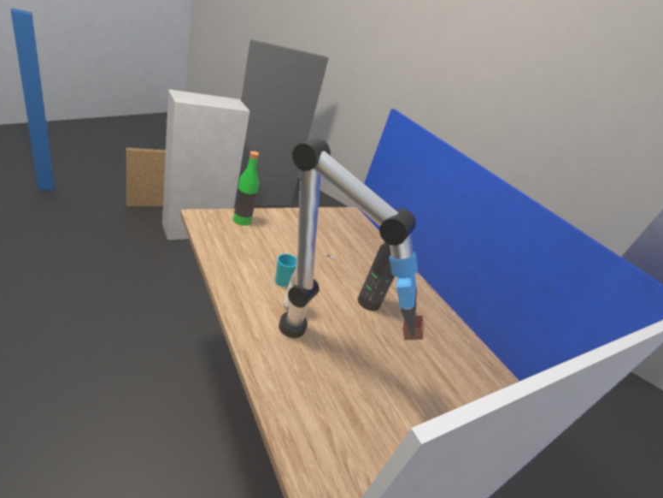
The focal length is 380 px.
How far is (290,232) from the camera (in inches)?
63.84

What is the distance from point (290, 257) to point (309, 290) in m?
0.279

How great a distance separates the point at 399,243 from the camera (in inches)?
33.92

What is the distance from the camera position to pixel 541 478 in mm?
1974

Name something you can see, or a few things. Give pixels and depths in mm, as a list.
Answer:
- cup (284, 270): 1278 mm
- box (417, 330): 941 mm
- bottle (377, 281): 1287 mm

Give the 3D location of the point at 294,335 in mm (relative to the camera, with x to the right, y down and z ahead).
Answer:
(-111, 259, 1146)

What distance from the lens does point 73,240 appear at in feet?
7.856

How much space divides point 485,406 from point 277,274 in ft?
2.928

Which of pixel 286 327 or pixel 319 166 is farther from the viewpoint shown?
pixel 286 327

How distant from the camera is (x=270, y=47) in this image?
8.514 feet

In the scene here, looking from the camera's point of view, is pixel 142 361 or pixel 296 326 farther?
pixel 142 361

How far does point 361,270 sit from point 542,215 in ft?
2.179

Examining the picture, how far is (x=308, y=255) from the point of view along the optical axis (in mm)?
1020

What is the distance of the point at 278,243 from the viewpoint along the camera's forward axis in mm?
1532

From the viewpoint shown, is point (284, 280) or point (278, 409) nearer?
point (278, 409)

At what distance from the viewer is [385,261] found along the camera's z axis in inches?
48.87

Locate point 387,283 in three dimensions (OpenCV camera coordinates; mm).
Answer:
(188, 116, 1291)

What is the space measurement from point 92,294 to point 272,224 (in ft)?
3.983
